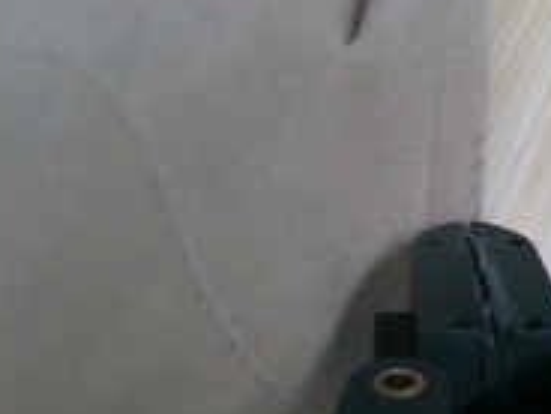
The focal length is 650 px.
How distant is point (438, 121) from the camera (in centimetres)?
13.2

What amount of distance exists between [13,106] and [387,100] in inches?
2.64

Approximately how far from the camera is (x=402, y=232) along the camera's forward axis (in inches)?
4.53

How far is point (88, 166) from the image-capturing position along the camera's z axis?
0.11m

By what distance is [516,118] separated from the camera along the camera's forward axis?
0.14 meters

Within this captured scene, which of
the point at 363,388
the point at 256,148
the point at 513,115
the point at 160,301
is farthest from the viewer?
the point at 513,115

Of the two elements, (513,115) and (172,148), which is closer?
(172,148)

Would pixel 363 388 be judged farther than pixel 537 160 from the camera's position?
No

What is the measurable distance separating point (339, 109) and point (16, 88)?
5.8 centimetres

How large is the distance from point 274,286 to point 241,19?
6.2 centimetres

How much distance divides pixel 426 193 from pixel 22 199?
0.218 ft

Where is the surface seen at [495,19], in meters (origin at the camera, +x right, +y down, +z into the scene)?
(0.055, -0.047, 0.157)

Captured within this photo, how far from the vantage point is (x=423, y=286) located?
0.09m

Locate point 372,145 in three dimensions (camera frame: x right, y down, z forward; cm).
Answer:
(1.9, -1.2, 12.6)

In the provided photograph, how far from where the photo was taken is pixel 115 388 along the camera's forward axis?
9.5 cm

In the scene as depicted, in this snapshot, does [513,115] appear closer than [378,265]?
No

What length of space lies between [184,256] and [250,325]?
0.048 feet

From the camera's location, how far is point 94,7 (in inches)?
5.26

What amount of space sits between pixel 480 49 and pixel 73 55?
8.8cm

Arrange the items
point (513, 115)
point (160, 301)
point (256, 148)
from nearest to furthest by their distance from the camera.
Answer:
point (160, 301)
point (256, 148)
point (513, 115)

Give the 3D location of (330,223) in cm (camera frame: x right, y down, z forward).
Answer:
(1.0, 0.3, 11.4)

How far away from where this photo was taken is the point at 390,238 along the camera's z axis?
0.11 metres

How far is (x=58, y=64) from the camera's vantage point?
124mm
